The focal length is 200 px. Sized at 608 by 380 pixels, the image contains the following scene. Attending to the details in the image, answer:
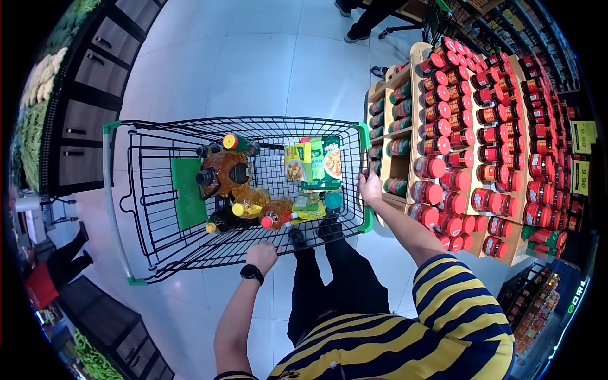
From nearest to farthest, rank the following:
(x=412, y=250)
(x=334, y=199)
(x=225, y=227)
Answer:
(x=412, y=250) < (x=225, y=227) < (x=334, y=199)

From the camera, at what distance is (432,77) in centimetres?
54.7

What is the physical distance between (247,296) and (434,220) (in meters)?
0.65

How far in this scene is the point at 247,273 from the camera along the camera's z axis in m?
0.46

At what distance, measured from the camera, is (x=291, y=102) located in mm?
1230

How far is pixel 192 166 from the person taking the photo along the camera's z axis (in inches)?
25.68

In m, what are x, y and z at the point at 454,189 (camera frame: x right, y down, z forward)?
(0.563, 0.008, 0.582)

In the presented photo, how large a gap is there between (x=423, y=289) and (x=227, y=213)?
67.8cm

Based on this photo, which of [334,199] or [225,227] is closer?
[225,227]

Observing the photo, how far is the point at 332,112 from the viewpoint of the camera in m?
1.24

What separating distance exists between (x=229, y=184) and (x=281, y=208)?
0.678ft

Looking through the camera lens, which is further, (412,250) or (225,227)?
(225,227)

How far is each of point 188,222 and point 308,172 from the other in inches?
19.56

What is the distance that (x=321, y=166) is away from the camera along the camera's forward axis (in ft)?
2.46

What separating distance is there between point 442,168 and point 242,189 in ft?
2.59

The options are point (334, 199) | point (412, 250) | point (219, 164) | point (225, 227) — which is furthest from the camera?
point (334, 199)

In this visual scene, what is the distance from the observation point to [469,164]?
20.15 inches

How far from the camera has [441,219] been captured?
1.978ft

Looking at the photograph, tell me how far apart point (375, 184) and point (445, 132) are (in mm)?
338

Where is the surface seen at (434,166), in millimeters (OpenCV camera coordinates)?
(448, -75, 569)

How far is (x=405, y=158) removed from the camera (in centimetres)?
86.8

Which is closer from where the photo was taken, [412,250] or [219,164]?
[412,250]

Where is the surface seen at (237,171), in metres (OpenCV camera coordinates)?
(-0.260, -0.061, 0.714)
